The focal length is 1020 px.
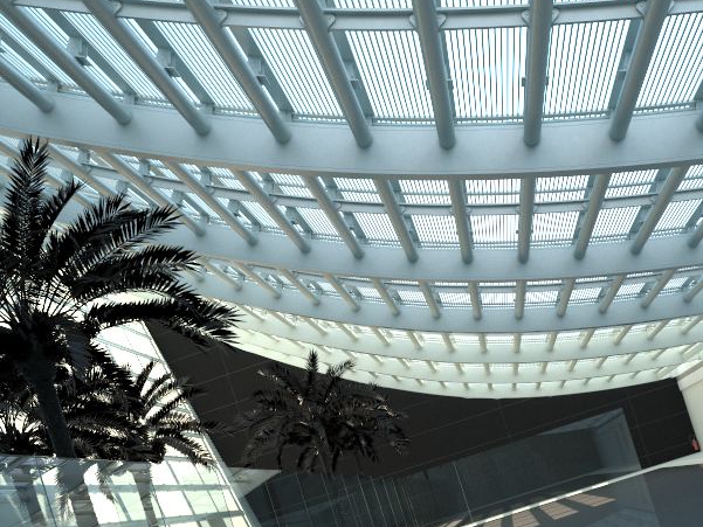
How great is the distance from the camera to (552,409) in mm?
41525

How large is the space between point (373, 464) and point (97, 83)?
105 feet

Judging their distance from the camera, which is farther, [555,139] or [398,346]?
[398,346]

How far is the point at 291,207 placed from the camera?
17140mm

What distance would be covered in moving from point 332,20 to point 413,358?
21226 millimetres

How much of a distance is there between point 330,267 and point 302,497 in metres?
4.81

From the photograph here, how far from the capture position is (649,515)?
15491 mm

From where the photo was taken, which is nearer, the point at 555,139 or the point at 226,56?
the point at 226,56

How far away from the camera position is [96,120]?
12.9m

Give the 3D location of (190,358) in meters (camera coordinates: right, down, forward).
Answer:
(-6.91, 4.04, 44.28)

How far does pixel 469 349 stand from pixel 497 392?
1217cm

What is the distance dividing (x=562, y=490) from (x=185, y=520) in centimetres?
2949

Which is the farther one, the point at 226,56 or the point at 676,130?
the point at 676,130

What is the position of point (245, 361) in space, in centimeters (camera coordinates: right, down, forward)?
(-454, 415, 4388)

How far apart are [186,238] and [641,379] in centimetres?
2674

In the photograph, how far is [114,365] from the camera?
14799 millimetres

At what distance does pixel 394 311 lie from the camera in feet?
77.8

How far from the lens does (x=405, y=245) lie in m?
17.1

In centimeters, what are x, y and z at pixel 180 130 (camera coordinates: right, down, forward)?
(-198, -149, 1271)

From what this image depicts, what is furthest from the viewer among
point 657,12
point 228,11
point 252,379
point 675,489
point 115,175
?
point 252,379

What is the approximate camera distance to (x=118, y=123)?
12.8m

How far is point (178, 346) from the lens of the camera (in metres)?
44.5

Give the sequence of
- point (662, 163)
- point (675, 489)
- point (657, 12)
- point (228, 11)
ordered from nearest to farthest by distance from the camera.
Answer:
point (657, 12), point (228, 11), point (662, 163), point (675, 489)
